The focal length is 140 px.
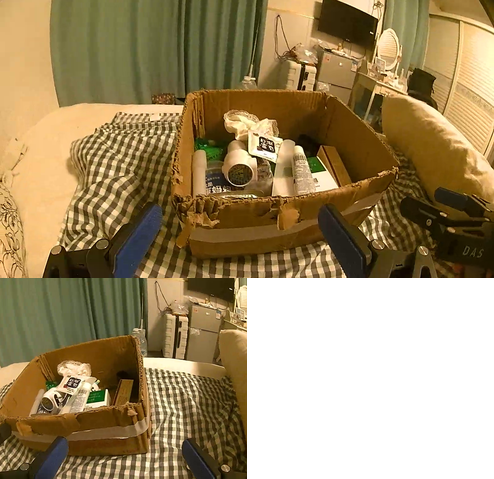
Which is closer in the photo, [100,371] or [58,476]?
[58,476]

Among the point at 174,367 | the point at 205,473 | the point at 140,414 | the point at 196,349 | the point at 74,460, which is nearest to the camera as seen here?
the point at 205,473

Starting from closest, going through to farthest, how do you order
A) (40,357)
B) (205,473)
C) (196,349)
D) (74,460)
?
(205,473), (74,460), (40,357), (196,349)

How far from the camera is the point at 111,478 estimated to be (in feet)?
0.652

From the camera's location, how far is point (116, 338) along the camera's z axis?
317 millimetres

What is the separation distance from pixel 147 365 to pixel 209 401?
244mm

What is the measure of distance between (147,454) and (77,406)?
167 millimetres

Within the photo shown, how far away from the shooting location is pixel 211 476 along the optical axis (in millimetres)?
50

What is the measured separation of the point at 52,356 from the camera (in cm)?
33.1

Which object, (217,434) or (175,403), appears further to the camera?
(175,403)

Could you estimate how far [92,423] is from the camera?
0.510ft

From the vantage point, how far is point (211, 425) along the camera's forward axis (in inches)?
9.75

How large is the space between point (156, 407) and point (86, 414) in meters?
0.206

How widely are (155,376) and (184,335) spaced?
132.6 centimetres

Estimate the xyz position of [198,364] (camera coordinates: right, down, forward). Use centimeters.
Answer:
(28.2, -6.2, 46.4)

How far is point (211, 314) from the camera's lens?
4.166 feet

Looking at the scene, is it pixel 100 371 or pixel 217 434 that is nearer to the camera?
pixel 217 434

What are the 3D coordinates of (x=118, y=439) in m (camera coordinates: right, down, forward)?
(-0.008, 0.089, 0.185)

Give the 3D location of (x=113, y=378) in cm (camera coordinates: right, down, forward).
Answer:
(-2.7, -0.2, 36.8)

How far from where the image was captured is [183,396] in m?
0.324

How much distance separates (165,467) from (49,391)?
0.947 ft

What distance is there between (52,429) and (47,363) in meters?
0.237

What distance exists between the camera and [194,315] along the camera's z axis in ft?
4.353
